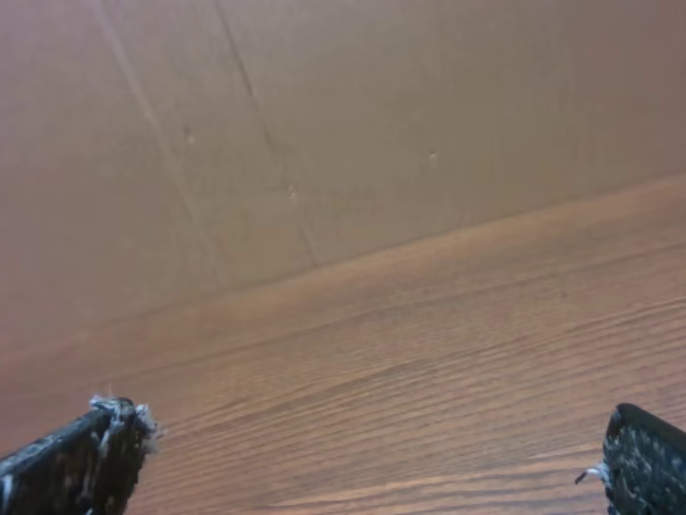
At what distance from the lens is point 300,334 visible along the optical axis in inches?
20.38

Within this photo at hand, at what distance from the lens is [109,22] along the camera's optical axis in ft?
1.847

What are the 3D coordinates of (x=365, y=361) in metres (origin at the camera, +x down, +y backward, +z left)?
(0.097, -0.433, -0.022)

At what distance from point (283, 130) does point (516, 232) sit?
317 mm

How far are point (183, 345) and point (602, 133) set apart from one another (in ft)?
1.905

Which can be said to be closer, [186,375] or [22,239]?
[186,375]

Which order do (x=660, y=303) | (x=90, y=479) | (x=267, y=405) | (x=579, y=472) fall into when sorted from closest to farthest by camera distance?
(x=90, y=479)
(x=579, y=472)
(x=660, y=303)
(x=267, y=405)

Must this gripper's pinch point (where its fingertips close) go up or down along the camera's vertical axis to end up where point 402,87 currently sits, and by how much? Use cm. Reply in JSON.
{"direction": "up", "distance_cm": 23.8}

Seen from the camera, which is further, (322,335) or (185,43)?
(185,43)

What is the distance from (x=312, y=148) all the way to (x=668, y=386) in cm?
45.9

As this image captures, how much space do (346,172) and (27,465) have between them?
556 mm

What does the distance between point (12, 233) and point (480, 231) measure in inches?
26.10

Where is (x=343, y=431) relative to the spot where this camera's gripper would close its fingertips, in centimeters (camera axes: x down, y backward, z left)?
(10.0, -26.6, 0.7)

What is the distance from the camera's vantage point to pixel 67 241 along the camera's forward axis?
0.697m

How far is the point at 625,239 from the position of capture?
45.6cm

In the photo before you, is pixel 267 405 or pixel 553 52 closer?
pixel 267 405

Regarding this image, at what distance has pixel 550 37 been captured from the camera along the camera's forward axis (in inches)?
19.98

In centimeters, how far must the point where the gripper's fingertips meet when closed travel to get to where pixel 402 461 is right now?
24.7

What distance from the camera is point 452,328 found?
430 millimetres

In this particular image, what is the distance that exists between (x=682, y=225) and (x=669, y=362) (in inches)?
8.35

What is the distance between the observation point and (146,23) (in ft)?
1.833

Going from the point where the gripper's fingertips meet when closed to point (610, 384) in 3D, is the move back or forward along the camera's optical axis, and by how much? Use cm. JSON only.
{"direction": "forward", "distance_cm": 21.1}

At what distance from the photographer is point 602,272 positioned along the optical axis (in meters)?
0.421

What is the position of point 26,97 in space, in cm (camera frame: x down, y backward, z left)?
(-20.1, -61.4, 39.7)

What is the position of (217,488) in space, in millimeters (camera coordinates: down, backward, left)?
(174, -356, 93)

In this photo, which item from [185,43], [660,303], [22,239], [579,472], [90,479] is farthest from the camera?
[22,239]

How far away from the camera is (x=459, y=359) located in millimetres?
387
